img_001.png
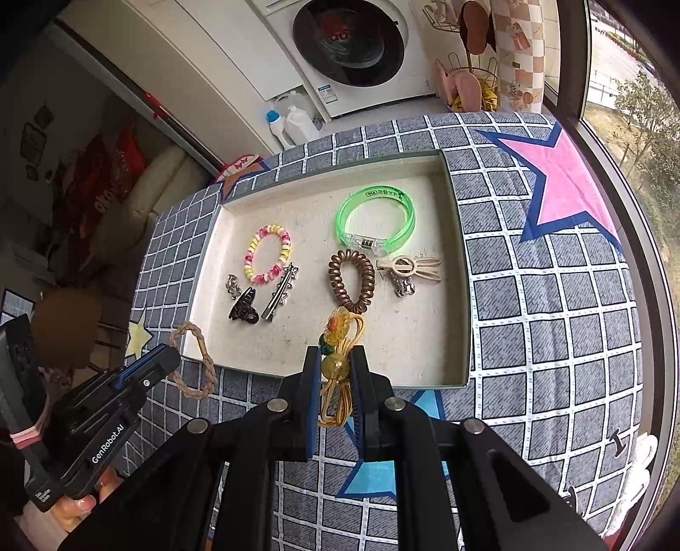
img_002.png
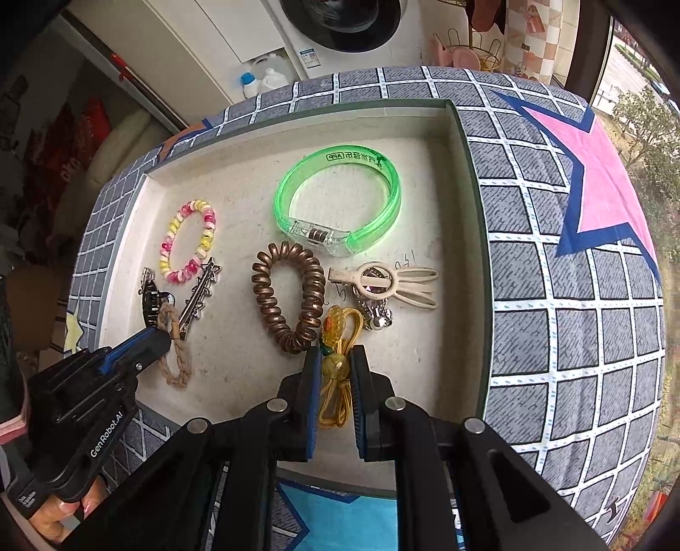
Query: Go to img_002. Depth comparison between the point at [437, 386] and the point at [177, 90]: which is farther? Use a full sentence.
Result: Between the point at [177, 90] and the point at [437, 386], the one that lies farther from the camera is the point at [177, 90].
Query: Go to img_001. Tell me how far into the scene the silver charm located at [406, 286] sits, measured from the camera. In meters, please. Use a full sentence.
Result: The estimated depth of the silver charm located at [406, 286] from the camera is 0.210 meters.
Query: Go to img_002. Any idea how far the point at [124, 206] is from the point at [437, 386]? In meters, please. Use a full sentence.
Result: Measured point to point, the point at [124, 206] and the point at [437, 386] are 0.414 meters apart.
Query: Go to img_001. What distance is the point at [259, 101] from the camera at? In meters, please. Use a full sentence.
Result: The camera is separated from the point at [259, 101] by 1.048 meters.
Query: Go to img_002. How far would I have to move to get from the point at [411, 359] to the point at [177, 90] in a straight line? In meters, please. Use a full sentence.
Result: The real-world distance between the point at [411, 359] and the point at [177, 90] is approximately 1.170 meters.
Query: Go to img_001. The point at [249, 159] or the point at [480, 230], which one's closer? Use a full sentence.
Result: Of the point at [480, 230] and the point at [249, 159], the camera is closer to the point at [480, 230].
